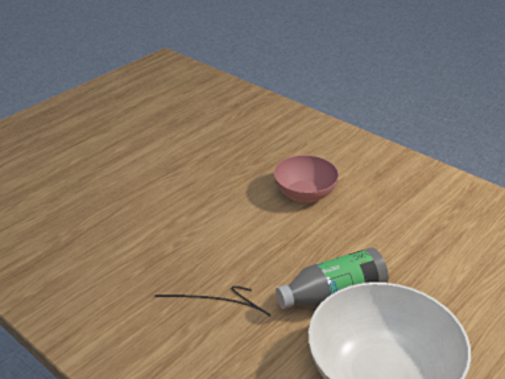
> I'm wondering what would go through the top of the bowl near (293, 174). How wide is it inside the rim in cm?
10.3
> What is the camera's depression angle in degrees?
37
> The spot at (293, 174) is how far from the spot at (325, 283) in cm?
30.0
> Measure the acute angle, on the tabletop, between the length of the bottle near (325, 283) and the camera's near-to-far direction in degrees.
67
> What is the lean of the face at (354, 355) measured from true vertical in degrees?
83
